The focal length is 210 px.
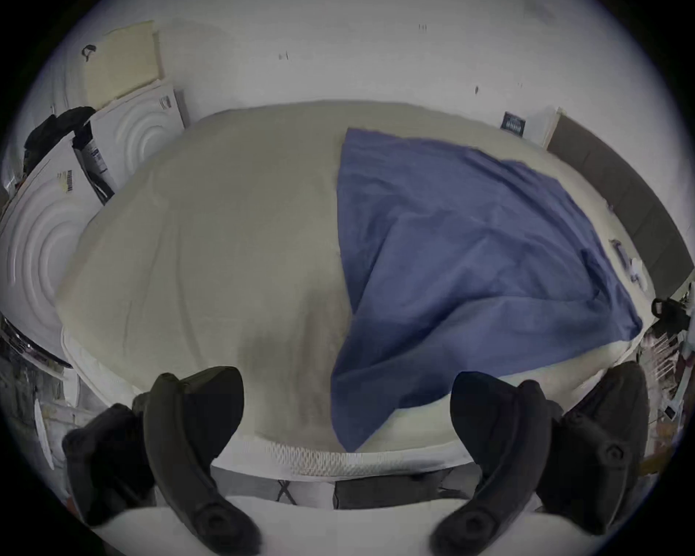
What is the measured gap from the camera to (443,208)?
24.6 centimetres

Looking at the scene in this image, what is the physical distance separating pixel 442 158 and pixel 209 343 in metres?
0.467

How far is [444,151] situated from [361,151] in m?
0.195

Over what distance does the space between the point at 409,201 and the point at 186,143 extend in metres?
0.756

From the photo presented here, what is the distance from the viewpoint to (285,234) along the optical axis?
21.8 cm

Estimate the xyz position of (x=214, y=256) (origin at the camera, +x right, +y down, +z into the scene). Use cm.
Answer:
(-14.9, -2.3, 20.2)

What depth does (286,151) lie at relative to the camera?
33.7 centimetres

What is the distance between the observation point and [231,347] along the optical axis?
153 millimetres

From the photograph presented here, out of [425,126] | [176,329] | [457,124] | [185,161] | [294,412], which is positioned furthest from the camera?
[457,124]

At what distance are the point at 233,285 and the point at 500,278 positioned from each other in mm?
279

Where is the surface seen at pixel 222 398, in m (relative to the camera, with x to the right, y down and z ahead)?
(-0.050, 0.048, 0.064)

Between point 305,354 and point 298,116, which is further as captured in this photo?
point 298,116

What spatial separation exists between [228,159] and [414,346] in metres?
0.461

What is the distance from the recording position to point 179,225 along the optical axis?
9.26 inches

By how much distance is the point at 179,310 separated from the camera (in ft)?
0.547

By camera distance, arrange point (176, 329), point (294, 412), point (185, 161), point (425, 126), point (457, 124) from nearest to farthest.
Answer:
point (294, 412) → point (176, 329) → point (185, 161) → point (425, 126) → point (457, 124)

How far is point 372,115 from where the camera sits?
519mm

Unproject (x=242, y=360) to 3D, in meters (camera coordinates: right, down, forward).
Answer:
(-0.086, 0.068, 0.149)

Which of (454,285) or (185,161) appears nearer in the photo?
(454,285)

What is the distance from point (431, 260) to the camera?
0.198 metres

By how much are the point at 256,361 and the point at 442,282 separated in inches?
7.00

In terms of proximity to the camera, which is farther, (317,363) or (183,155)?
(183,155)

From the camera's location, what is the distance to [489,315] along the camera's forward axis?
166 millimetres
